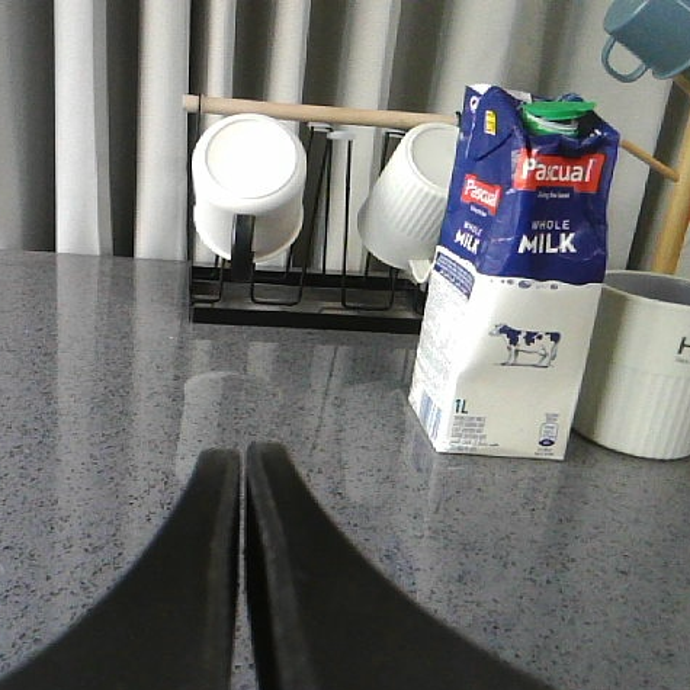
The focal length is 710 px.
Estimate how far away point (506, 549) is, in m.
0.33
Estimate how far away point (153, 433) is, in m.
0.41
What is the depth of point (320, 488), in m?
0.37
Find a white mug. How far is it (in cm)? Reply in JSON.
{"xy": [651, 385], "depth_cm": 40.9}
